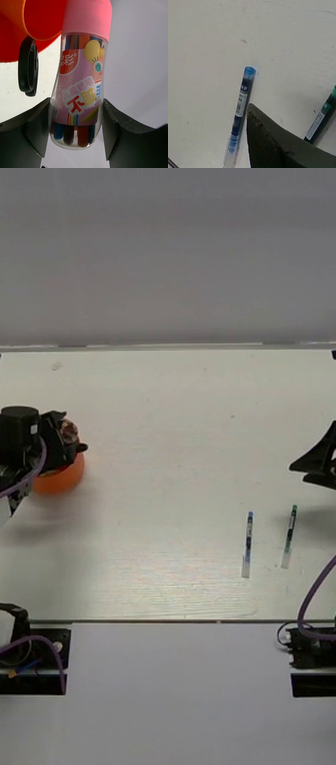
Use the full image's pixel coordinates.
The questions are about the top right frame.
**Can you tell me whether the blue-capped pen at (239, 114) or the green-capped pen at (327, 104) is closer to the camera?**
The green-capped pen.

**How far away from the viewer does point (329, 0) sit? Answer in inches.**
~8.6 inches.

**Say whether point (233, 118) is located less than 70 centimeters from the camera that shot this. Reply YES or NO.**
YES.

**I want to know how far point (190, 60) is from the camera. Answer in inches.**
~14.3 inches.

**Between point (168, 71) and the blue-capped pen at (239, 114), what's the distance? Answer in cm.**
~16.4 centimeters.

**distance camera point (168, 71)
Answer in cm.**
~41.1 centimeters.

